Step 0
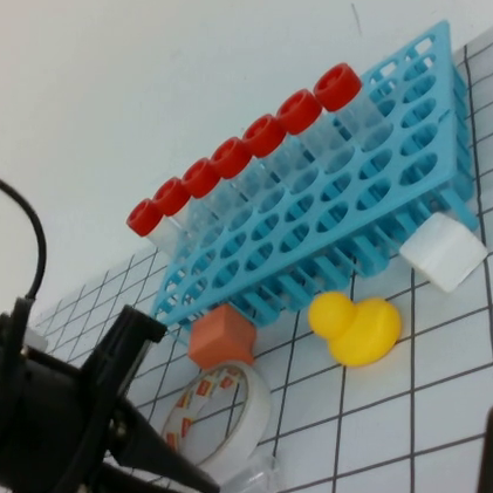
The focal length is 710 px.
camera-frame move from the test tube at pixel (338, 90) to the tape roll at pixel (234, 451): 6.4 cm left, 21.7 cm down and 2.1 cm back
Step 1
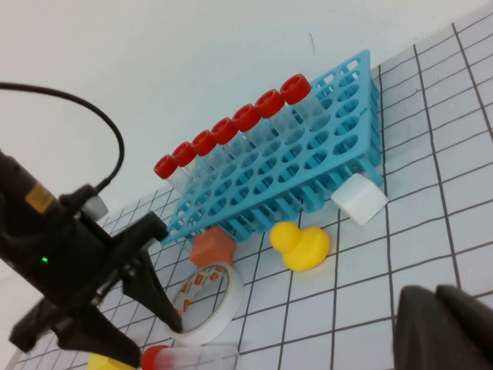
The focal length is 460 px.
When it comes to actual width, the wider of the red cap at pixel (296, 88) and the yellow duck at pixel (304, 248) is the yellow duck.
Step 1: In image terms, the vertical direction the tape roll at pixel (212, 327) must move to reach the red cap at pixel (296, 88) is up.
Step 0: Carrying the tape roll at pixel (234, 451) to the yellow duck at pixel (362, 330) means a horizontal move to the right in the frame.
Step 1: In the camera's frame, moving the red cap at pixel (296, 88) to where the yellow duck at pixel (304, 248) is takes 0.1 cm right, 14.6 cm down and 4.3 cm back.
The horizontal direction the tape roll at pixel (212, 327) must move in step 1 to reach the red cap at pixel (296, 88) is right.
